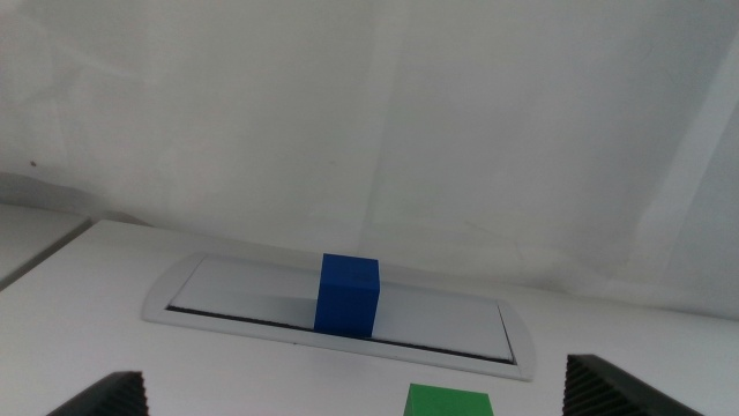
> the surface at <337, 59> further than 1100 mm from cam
no
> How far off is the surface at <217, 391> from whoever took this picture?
It's about 35.1 cm away.
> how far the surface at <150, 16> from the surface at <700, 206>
Somewhere around 55.4 cm.
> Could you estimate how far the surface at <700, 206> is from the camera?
It's 52.3 cm away.
